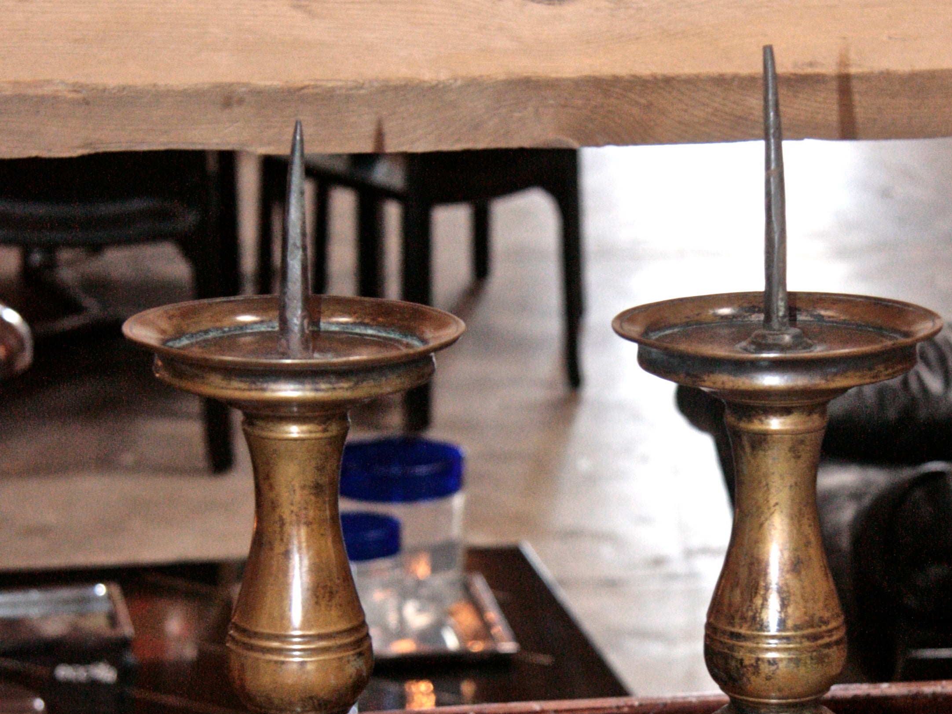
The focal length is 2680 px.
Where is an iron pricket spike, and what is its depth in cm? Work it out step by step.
Location: (773, 200)
Opposite edges: (768, 44), (776, 329)
Apparent span = sqrt((776 - 768)^2 + (329 - 44)^2) = 285 px
Real span ≈ 10.3 cm
Distance from the camera = focal length * real span / apparent span = 2680 * 10.3 / 285 = 96.9 cm
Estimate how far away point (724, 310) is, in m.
1.027
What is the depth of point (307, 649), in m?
0.987
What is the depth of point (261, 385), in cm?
95.2
